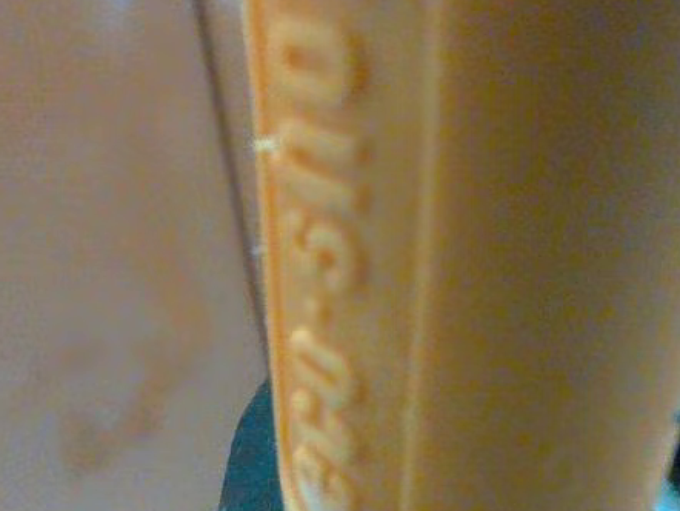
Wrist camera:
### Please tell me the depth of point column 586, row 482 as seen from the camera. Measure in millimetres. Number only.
56

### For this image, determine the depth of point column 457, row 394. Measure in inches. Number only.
2.1

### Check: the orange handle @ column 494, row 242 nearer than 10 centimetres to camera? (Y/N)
Y.

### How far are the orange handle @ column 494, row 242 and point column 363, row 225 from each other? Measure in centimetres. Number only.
1.1

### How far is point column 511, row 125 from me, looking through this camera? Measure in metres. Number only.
0.044

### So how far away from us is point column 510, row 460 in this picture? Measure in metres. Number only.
0.055

